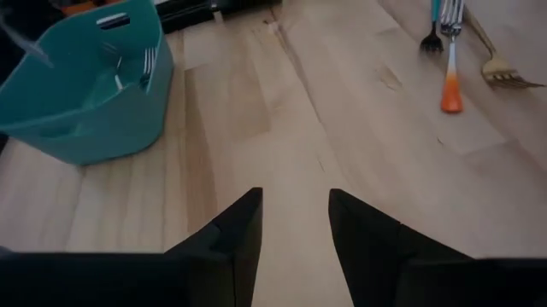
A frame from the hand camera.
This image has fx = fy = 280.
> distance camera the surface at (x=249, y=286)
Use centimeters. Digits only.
8.1
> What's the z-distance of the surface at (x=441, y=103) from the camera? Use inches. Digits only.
10.0
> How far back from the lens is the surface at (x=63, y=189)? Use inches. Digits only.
11.3
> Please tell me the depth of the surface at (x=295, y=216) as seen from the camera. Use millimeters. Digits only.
220
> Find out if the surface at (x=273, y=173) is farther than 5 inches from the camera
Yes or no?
Yes
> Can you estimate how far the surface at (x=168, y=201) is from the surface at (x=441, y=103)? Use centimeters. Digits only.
26.7
